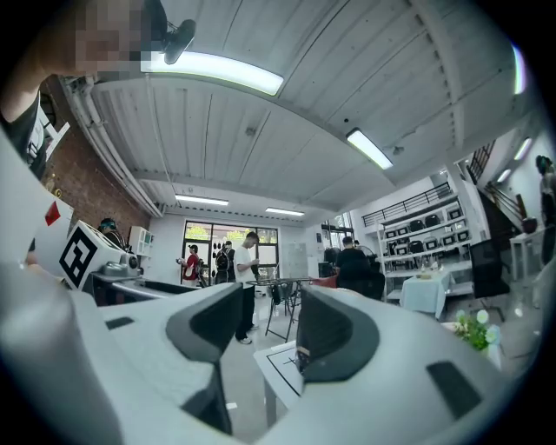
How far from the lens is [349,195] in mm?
3254

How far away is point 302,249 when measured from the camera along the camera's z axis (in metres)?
4.644

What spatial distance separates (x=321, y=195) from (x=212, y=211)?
335.0cm

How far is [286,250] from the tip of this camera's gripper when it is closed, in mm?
4728

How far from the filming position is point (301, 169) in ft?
7.743

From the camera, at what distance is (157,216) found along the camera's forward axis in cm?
329.7

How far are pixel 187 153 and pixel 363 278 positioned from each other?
9.424 feet

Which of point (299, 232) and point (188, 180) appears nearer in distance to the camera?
point (188, 180)

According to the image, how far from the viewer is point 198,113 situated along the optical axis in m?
1.218

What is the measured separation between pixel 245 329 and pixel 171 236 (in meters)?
3.430

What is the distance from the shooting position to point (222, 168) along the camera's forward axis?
88.85 inches

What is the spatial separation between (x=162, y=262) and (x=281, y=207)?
3.964m

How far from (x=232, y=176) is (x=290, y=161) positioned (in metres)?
1.174

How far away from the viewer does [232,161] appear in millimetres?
2116

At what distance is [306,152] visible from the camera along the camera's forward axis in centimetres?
196.1

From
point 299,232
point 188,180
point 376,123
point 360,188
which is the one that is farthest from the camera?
point 299,232

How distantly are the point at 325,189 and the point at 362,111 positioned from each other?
1.871 m

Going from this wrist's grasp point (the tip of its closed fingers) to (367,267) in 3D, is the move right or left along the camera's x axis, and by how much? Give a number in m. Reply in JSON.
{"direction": "right", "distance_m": 0.873}

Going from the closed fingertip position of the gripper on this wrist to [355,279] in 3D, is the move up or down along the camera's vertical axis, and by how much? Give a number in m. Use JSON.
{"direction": "down", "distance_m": 0.502}

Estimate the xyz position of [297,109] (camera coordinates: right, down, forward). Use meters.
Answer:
(0.298, -1.279, 1.235)

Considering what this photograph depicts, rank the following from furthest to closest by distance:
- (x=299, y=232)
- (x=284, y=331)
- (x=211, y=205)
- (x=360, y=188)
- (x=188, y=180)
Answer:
(x=299, y=232) → (x=211, y=205) → (x=360, y=188) → (x=188, y=180) → (x=284, y=331)

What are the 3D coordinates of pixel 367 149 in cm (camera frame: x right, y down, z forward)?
(127.1, -95.9, 139.8)

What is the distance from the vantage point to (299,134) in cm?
163.5

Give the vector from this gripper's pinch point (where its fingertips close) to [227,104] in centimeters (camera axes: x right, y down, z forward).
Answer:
(-50.8, -139.9, 107.7)

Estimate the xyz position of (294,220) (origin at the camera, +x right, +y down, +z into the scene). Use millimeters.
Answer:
(888, -23, 4982)

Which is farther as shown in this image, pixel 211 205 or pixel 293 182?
pixel 211 205

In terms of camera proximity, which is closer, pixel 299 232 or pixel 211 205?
pixel 211 205
